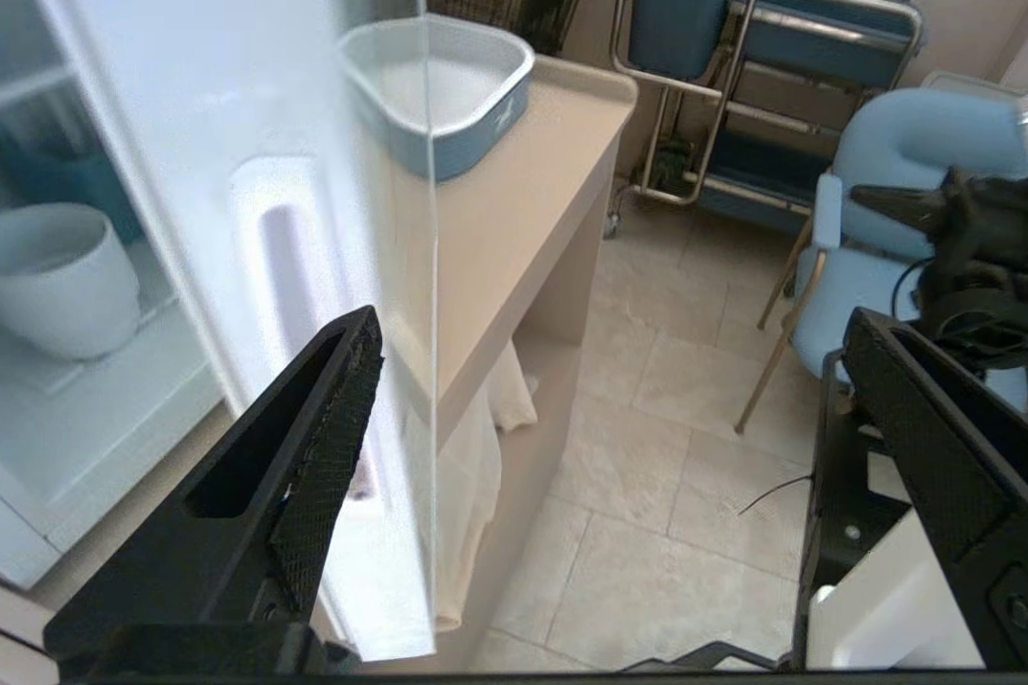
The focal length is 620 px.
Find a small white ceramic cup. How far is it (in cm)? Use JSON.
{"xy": [45, 264], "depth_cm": 38.7}
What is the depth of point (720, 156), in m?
2.170
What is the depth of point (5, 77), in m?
0.425
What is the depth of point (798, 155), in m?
2.139
